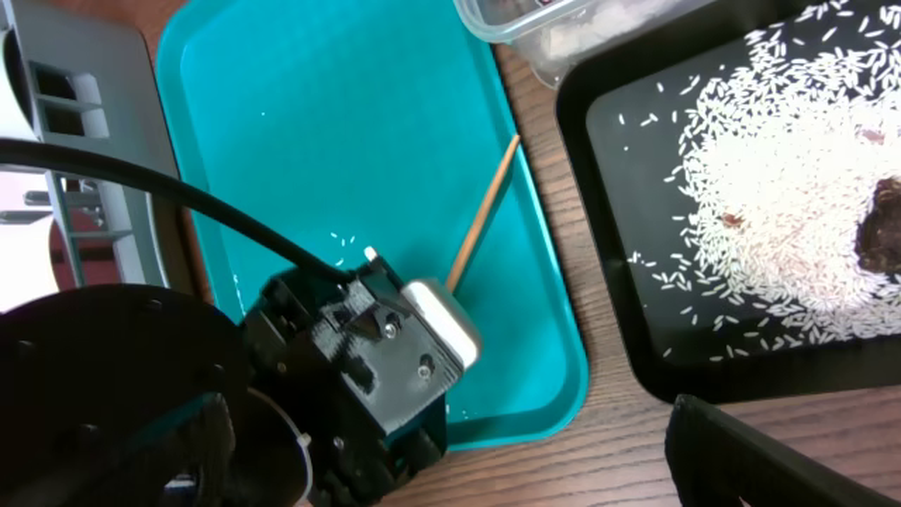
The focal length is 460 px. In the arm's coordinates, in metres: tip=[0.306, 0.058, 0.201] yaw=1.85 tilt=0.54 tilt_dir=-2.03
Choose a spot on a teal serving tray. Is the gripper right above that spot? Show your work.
Teal serving tray: at (342, 128)
Where the gripper would land: (583, 285)
Offset right in the picture ~ -0.182 m
Offset up in the picture ~ 0.110 m
Picture right, in the arm's axes = (cos(yaw), sin(yaw)) = (cos(1.85), sin(1.85)) = (-0.276, 0.961)
Picture up, in the arm's axes = (-sin(yaw), cos(yaw)) = (-0.961, -0.276)
Move = offset right * picture right + offset up * picture up = -0.182 * (-0.276, 0.961) + 0.110 * (-0.961, -0.276) = (-0.055, -0.205) m
Goal = tip + move = (0.306, 0.058) + (-0.055, -0.205) = (0.251, -0.147) m
Length of the move = sqrt((-0.055)**2 + (-0.205)**2) = 0.212 m
Lined up (within 0.02 m)? 0.212 >= 0.02, so no
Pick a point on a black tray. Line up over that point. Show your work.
Black tray: at (846, 365)
Where the gripper would land: (583, 285)
Offset right in the picture ~ 0.129 m
Offset up in the picture ~ -0.031 m
Picture right, in the arm's axes = (cos(yaw), sin(yaw)) = (cos(1.85), sin(1.85)) = (-0.276, 0.961)
Picture up, in the arm's axes = (-sin(yaw), cos(yaw)) = (-0.961, -0.276)
Move = offset right * picture right + offset up * picture up = 0.129 * (-0.276, 0.961) + (-0.031) * (-0.961, -0.276) = (-0.006, 0.133) m
Goal = tip + move = (0.306, 0.058) + (-0.006, 0.133) = (0.300, 0.191) m
Length of the move = sqrt((-0.006)**2 + 0.133**2) = 0.133 m
Lined up before moving (within 0.02 m)? 0.133 >= 0.02, so no
